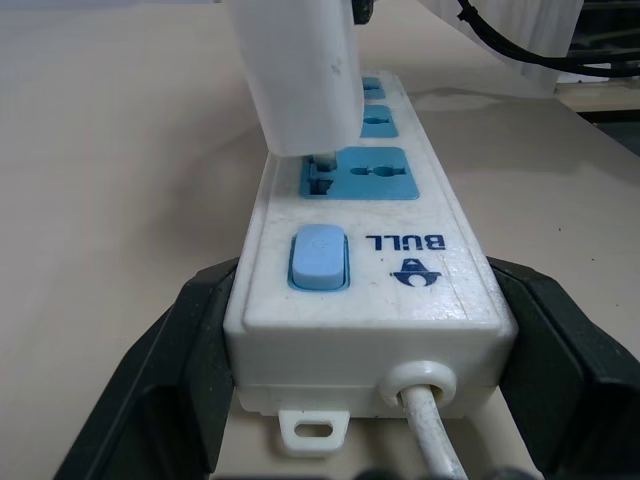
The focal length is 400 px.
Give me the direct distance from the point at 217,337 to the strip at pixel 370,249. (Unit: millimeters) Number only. 38
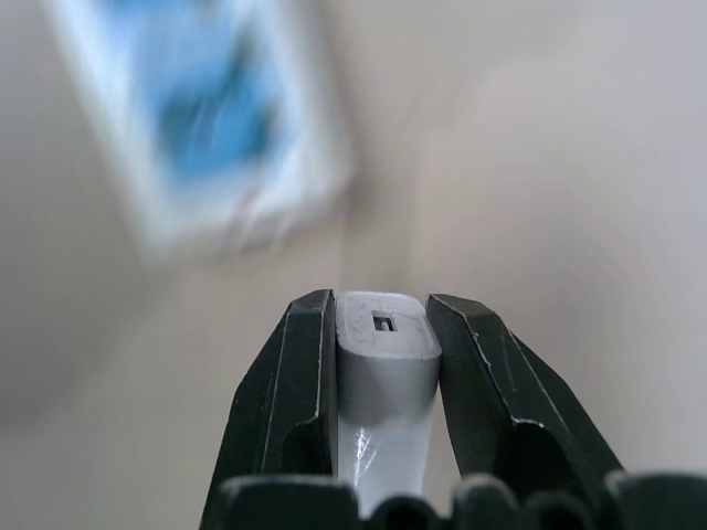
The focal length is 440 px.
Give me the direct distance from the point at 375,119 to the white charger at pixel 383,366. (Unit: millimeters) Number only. 100
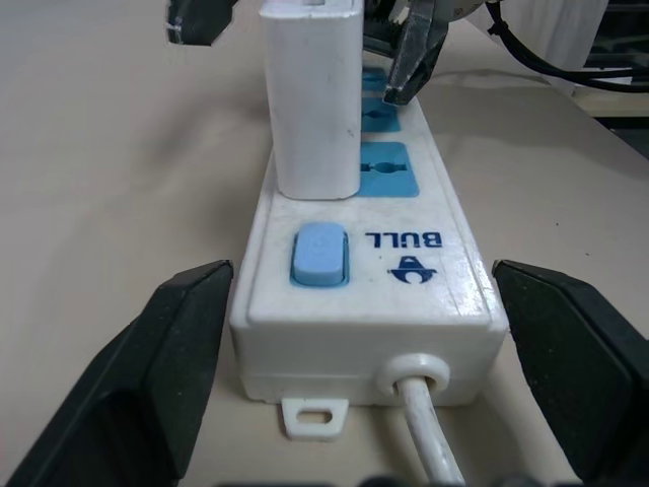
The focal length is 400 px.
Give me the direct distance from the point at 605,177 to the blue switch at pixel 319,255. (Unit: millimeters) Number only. 162
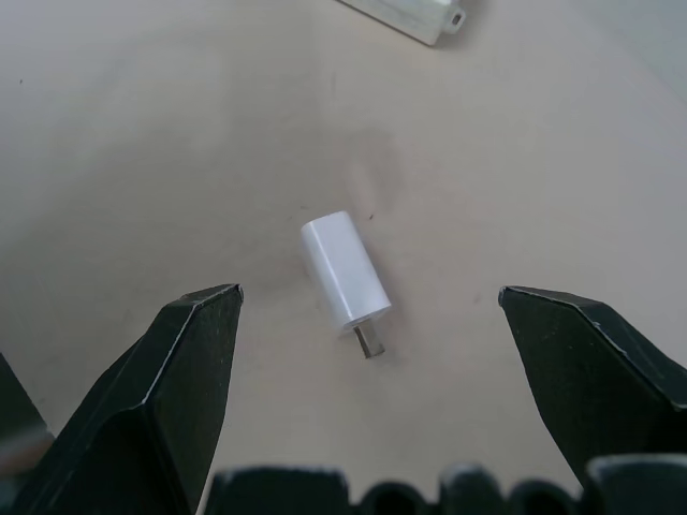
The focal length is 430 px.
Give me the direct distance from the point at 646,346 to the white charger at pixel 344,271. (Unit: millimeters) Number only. 112
